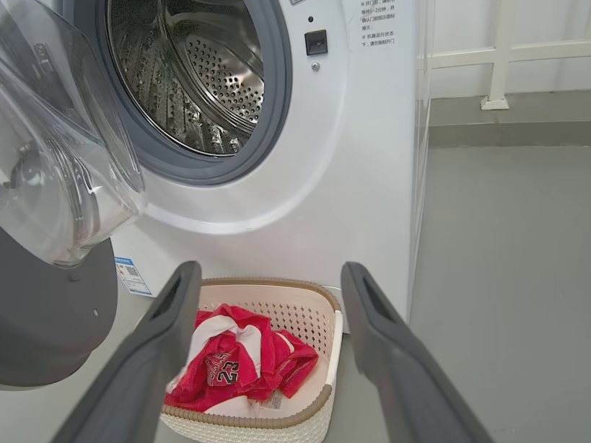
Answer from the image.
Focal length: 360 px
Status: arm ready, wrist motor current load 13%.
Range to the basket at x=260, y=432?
Roughly 16.1 inches
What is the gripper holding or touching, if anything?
The gripper isn't holding anything.
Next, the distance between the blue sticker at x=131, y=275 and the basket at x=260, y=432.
Roughly 18.7 inches
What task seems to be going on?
Doing the laundry
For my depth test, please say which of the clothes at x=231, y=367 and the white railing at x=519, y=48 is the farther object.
The white railing
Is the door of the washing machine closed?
No, the door is open.
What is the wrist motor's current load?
13%
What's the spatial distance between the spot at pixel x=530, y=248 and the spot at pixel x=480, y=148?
Roughly 19.4 inches
